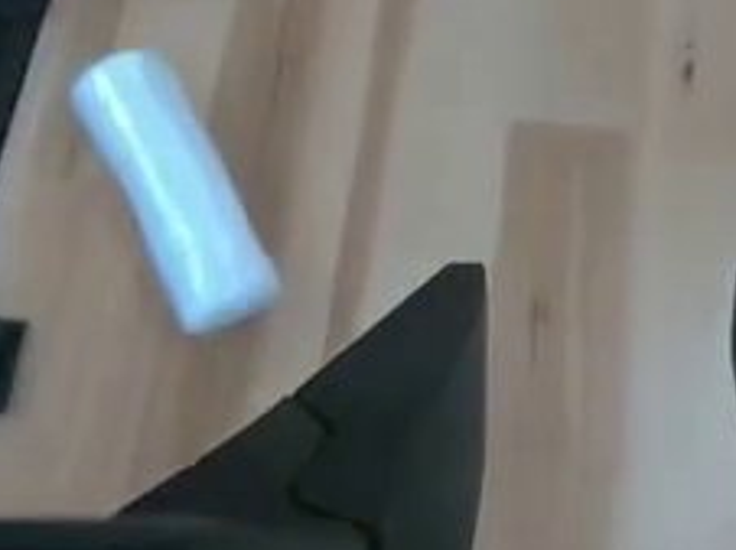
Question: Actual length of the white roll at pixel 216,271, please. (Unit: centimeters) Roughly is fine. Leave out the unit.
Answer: 8

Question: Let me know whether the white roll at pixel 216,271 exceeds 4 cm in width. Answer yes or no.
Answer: No.

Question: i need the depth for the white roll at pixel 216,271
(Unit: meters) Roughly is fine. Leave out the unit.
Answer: 0.27

